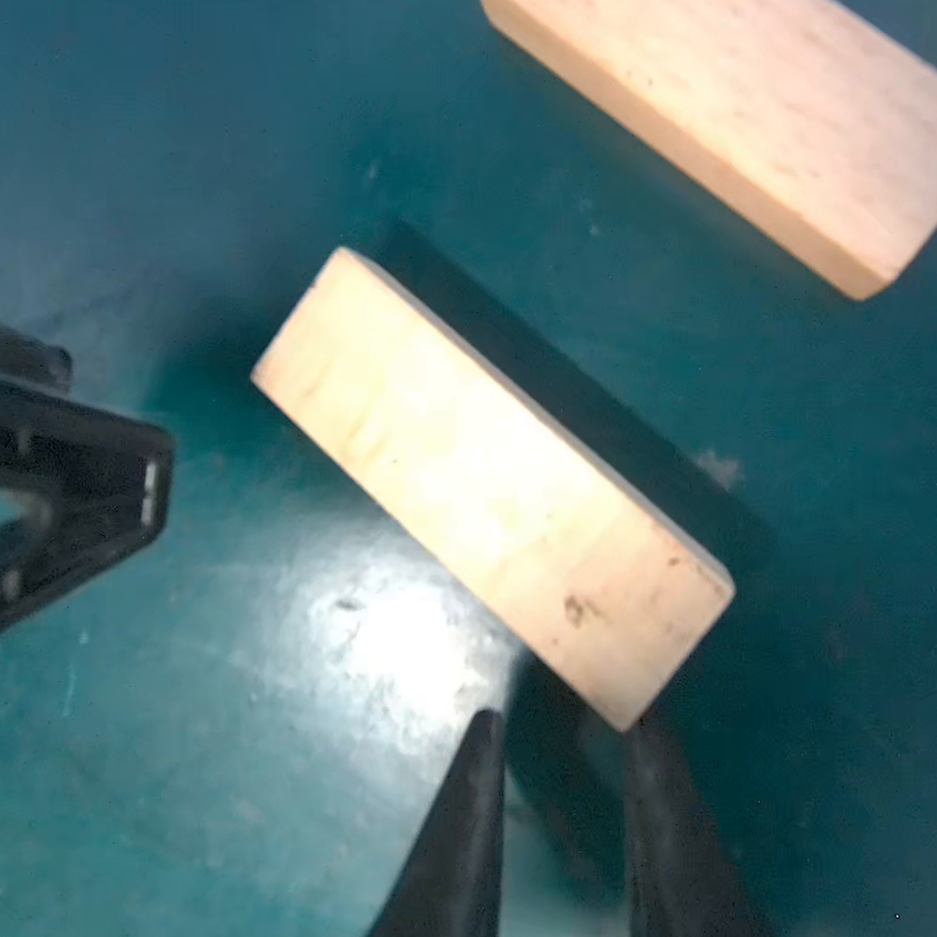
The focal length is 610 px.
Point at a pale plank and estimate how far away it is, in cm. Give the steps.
Location: (600, 582)
Edges: (290, 315), (683, 659)
Size in the image = sqrt((683 - 290)**2 + (659 - 315)**2) = 522 px
True size ~ 7.6 cm
Distance from the camera = focal length * true size / size in the image = 610 * 7.6 / 522 = 8.9 cm
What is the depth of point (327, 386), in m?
0.10
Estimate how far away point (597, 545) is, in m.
0.09
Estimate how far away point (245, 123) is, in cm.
11.6
